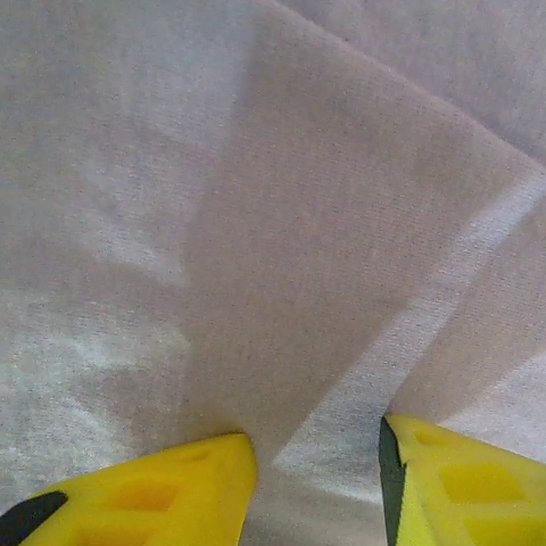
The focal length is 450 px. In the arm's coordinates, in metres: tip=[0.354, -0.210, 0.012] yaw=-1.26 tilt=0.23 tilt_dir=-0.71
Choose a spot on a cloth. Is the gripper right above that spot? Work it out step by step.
Cloth: pixel (226, 218)
Spot straight below the gripper: (309, 439)
Offset right in the picture ≈ -0.013 m
Offset up in the picture ≈ 0.048 m
Picture right, in the arm's axes = (cos(yaw), sin(yaw)) = (cos(-1.26), sin(-1.26)) = (0.306, -0.952)
Picture up, in the arm's axes = (-sin(yaw), cos(yaw)) = (0.952, 0.306)
Move = offset right × picture right + offset up × picture up = -0.013 × (0.306, -0.952) + 0.048 × (0.952, 0.306) = (0.042, 0.027) m
New position = tip + move = (0.354, -0.210) + (0.042, 0.027) = (0.396, -0.183) m
Length of the move = √(0.042² + 0.027²) = 0.050 m
Lined up (within 0.02 m)? 0.050 ≥ 0.02, so no
